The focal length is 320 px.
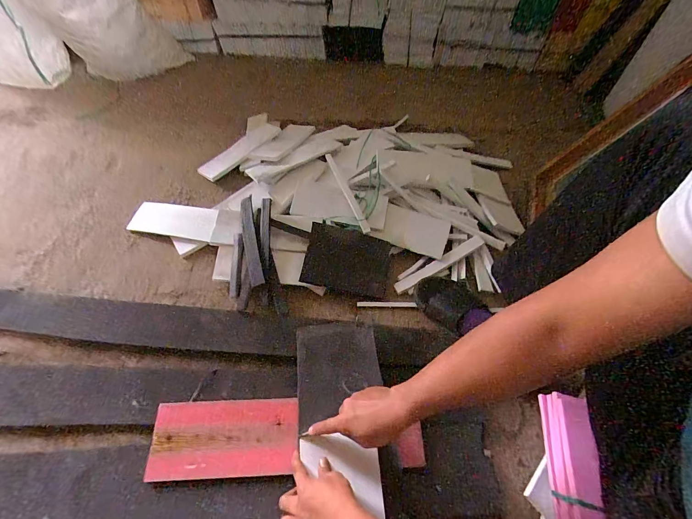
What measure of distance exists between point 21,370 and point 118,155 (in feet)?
2.09

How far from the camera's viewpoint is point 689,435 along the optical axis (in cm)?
29.2

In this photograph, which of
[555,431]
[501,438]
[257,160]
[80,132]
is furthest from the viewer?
[80,132]

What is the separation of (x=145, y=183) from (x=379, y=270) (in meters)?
0.74

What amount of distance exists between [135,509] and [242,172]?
794 mm

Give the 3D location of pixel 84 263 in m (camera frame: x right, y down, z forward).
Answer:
(-0.651, 0.009, 0.805)

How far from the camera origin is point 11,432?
1.973ft

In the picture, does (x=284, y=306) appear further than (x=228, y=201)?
No

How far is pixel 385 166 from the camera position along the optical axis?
34.03 inches

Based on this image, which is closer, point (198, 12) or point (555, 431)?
point (555, 431)

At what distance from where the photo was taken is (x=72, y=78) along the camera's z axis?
3.853 feet

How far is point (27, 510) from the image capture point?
53.8cm

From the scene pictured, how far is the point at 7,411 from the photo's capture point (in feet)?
2.02

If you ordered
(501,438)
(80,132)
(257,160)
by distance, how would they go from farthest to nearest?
(80,132) → (257,160) → (501,438)

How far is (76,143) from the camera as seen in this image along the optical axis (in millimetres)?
1034

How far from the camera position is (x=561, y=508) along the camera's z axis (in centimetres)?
47.7

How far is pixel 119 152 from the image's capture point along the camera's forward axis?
0.99 meters

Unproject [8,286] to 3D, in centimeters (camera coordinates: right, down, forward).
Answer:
(-79.7, 6.4, 76.4)

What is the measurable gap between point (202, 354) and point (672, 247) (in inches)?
29.36

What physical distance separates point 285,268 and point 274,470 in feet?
1.34

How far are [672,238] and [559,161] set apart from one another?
39.1cm

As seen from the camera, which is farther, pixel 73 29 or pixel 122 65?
pixel 122 65

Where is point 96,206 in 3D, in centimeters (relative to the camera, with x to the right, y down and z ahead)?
(-69.6, -14.9, 90.5)
